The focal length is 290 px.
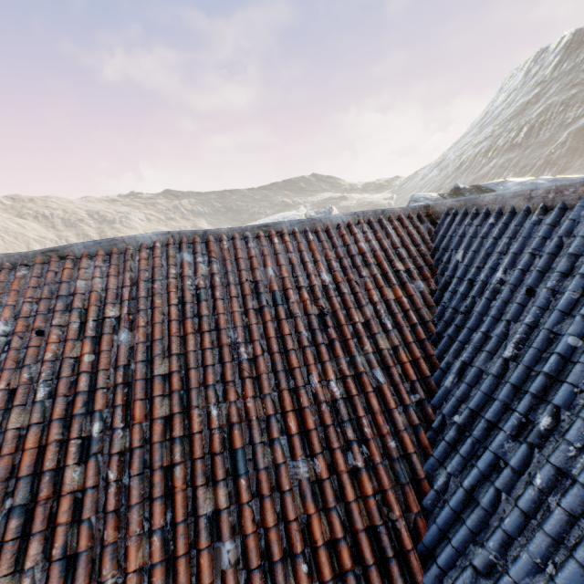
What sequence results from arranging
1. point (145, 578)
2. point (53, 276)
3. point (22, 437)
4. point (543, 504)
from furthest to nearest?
point (53, 276) > point (22, 437) > point (145, 578) > point (543, 504)

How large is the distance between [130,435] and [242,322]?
161cm

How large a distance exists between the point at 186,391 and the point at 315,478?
61.5 inches

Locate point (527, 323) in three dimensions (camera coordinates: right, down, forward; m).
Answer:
(2.26, 0.30, 2.79)

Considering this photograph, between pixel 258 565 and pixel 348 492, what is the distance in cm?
93

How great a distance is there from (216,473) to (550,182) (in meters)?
21.5

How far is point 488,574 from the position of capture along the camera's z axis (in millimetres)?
2131

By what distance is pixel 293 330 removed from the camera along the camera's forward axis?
365 cm

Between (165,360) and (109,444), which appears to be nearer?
(109,444)

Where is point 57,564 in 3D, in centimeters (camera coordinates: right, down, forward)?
(-183, 214, 229)

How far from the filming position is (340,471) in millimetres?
2791

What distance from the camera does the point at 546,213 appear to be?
10.7 ft

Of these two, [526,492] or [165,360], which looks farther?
[165,360]

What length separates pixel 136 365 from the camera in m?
3.20

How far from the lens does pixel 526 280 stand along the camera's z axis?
10.1 feet

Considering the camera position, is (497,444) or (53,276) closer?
(497,444)

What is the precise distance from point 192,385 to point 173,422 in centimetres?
38

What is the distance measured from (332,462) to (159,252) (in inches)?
134

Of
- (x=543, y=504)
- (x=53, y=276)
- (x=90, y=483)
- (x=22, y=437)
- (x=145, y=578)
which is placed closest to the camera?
(x=543, y=504)

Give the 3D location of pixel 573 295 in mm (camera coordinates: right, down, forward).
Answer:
(2495, 28, 2588)

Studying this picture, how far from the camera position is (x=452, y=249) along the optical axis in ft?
13.7

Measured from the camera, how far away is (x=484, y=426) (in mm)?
2652

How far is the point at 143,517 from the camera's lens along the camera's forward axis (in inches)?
99.3
